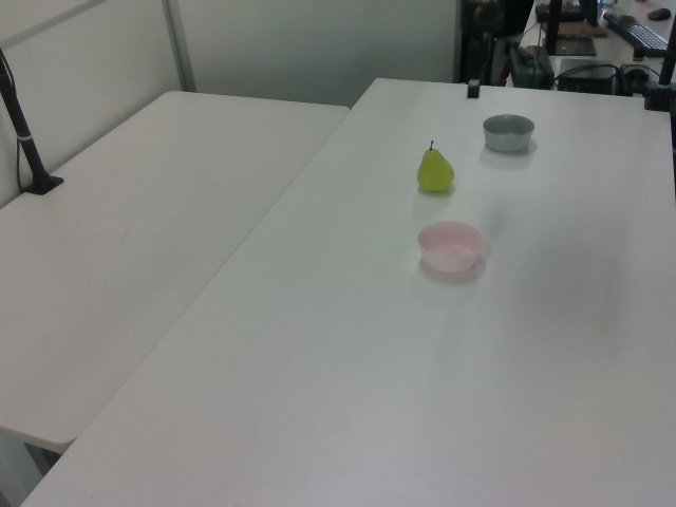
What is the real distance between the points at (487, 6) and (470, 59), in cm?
8.9
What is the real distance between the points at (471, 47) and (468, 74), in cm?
4.6
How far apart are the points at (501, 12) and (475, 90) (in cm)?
13.5
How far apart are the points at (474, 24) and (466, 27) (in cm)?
1.8
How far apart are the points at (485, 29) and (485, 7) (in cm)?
3.5
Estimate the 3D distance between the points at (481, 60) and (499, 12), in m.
0.088
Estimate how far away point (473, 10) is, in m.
1.101
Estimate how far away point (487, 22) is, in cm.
110.5
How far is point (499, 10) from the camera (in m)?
1.102
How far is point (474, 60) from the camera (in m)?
1.109
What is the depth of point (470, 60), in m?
1.111
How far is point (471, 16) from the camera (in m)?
1.109
